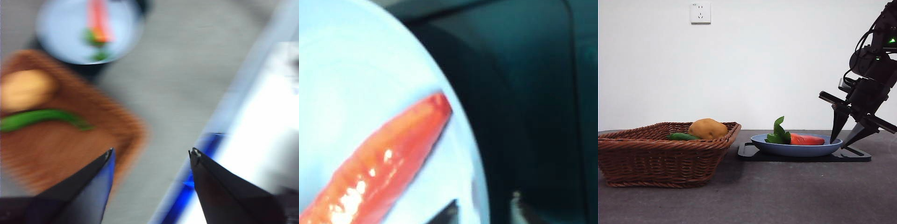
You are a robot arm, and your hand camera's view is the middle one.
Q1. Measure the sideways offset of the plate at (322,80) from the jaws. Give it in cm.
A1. 9.0 left

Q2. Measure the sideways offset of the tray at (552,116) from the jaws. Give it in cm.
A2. 2.6 right

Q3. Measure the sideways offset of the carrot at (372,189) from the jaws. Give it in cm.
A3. 5.1 left

